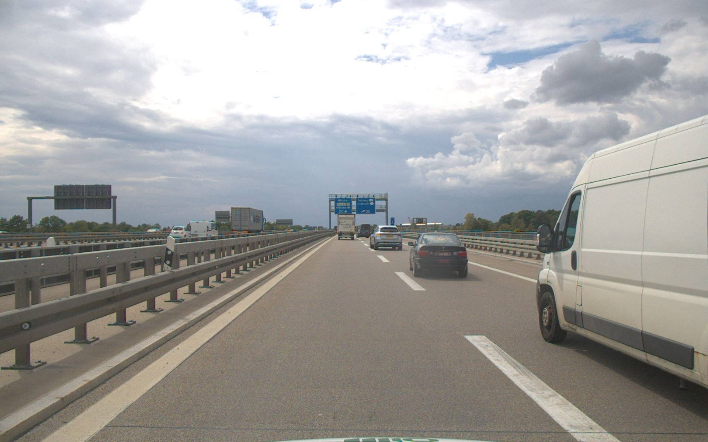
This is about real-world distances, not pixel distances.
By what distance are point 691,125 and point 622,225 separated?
4.18 ft

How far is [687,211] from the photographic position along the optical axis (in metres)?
4.93

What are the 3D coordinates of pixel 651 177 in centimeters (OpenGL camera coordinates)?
(276, 36, -564)

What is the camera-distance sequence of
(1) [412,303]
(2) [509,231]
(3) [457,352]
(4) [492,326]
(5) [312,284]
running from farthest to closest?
1. (2) [509,231]
2. (5) [312,284]
3. (1) [412,303]
4. (4) [492,326]
5. (3) [457,352]

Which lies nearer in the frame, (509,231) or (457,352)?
(457,352)

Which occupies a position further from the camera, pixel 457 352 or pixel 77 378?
pixel 457 352

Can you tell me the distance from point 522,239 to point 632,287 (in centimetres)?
2505

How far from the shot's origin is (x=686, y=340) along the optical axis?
16.0 feet

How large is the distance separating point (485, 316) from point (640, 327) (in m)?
4.66

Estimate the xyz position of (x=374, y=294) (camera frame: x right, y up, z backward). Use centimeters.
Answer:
(33, -166, -1337)

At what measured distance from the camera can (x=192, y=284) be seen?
41.3 ft

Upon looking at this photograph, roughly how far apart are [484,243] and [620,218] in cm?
3166

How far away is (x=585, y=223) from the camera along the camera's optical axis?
23.6 feet

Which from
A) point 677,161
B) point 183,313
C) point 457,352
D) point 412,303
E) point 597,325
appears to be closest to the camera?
point 677,161

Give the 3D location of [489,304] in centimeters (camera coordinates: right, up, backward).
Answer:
(257, -165, -1182)

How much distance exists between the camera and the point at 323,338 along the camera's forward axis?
26.7ft

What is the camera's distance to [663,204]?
17.5 feet

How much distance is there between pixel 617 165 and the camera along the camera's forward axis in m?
6.36

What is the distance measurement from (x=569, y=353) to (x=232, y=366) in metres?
4.04

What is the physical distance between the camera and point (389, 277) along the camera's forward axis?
18.1 m

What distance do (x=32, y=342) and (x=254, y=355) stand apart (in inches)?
94.7

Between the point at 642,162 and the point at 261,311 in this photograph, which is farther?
the point at 261,311

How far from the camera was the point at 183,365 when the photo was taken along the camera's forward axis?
6.59 meters
